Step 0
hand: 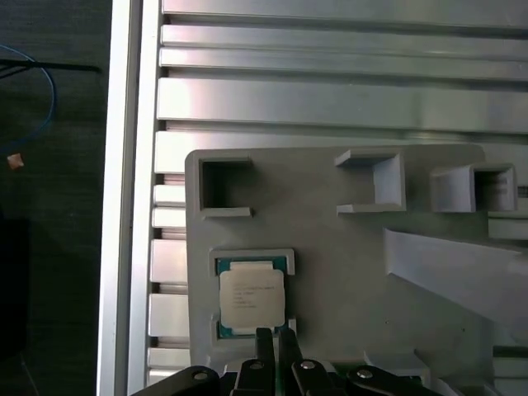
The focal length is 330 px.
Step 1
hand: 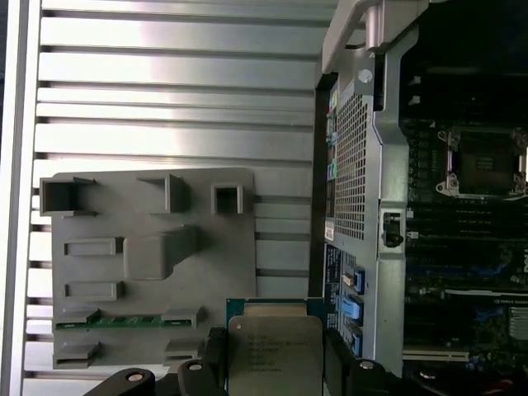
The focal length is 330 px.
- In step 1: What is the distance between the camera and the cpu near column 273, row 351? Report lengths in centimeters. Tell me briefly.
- 13.9 centimetres from the camera.
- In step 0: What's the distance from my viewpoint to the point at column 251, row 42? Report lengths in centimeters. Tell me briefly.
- It's 24.1 centimetres away.
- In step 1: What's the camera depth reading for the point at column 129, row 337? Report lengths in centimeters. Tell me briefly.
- 34.6 centimetres from the camera.
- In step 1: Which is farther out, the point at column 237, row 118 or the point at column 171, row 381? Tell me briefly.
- It's the point at column 237, row 118.
